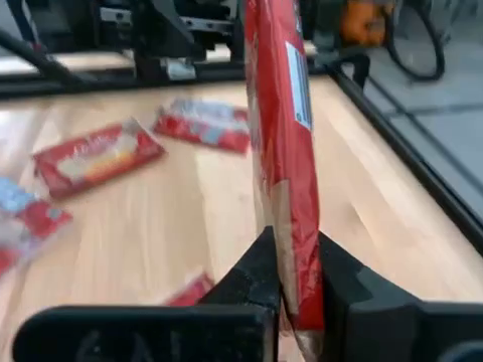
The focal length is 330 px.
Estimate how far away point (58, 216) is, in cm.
36.7
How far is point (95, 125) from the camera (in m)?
0.51
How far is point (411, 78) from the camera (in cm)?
246.0
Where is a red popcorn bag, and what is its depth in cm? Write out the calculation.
Location: (88, 160)
Opposite edges: (41, 178), (152, 136)
Size in the image = √((152 - 41)² + (178 - 136)²) = 119 px
Actual size ≈ 15.2 cm
Distance = focal length × actual size / size in the image = 330 × 15.2 / 119 = 42.2 cm
